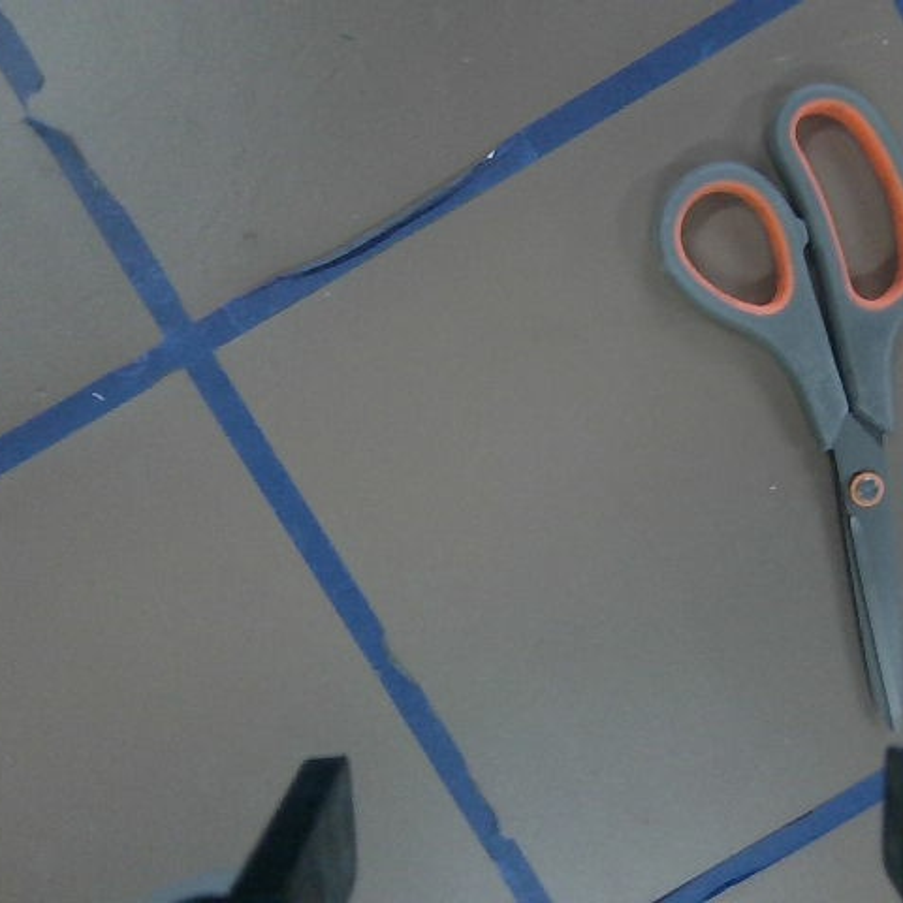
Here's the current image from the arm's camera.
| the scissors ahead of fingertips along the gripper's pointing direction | 4.5 in |
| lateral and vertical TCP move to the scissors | 2.9 in right, 3.3 in up |
